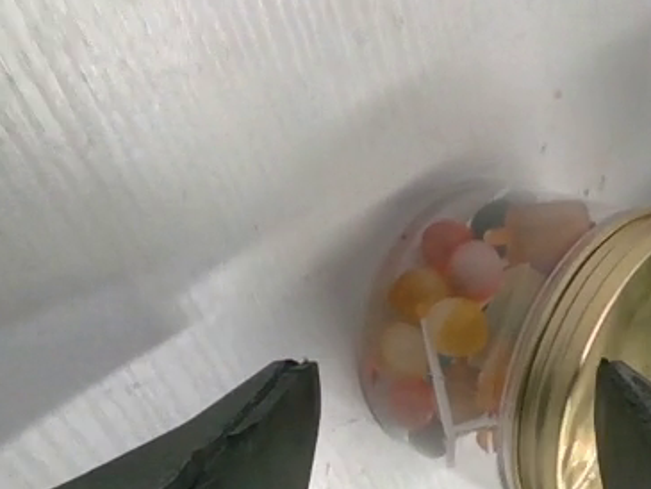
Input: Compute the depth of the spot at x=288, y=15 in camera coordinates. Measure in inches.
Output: Approximately 6.7 in.
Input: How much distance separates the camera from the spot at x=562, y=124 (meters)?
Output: 0.230 m or so.
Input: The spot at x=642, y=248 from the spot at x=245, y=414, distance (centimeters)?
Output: Roughly 9.1 cm.
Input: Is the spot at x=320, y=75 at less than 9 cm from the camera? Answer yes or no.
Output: No
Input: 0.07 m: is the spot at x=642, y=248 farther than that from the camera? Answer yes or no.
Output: Yes
